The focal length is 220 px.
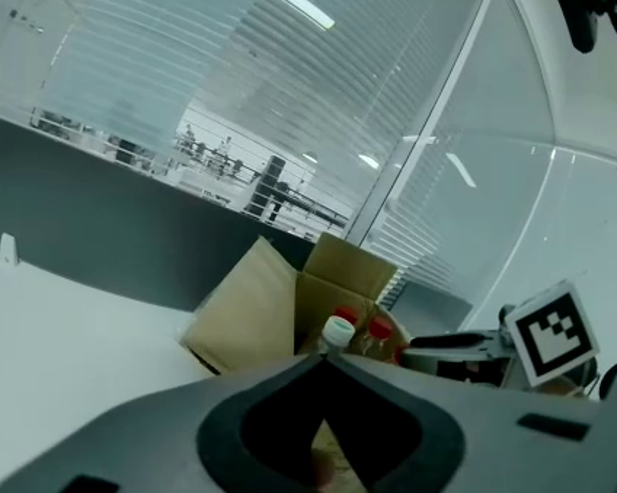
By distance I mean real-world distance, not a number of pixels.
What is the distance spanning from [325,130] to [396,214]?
0.309 meters

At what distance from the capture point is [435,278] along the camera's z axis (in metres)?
0.824

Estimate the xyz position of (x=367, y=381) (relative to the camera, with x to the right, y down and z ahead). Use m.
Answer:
(0.023, 0.053, 0.077)

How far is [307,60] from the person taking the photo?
1.234ft

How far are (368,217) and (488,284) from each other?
1.218 metres

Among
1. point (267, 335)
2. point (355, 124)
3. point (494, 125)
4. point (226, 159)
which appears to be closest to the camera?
point (267, 335)

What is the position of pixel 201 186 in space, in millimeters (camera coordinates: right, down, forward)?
(-218, -121, 417)

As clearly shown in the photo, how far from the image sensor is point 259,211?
1.572 feet

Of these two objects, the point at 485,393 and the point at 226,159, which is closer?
the point at 485,393

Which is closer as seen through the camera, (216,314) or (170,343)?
(216,314)

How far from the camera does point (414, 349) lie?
0.721 ft

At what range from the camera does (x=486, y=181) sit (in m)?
0.734

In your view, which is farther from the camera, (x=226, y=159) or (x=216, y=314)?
(x=226, y=159)

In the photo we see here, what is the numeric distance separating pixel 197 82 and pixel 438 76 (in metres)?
0.633

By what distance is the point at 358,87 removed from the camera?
434 mm

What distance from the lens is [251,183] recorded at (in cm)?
45.2

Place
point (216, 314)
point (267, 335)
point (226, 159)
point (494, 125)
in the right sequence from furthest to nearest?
1. point (494, 125)
2. point (226, 159)
3. point (267, 335)
4. point (216, 314)

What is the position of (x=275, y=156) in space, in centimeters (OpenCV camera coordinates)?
(-7.1, -19.2, 44.6)

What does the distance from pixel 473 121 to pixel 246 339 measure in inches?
35.41

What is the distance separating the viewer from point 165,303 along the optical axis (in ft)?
1.361

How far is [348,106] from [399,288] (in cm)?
59.2

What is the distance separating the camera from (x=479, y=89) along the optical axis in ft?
1.759

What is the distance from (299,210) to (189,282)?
0.288 m
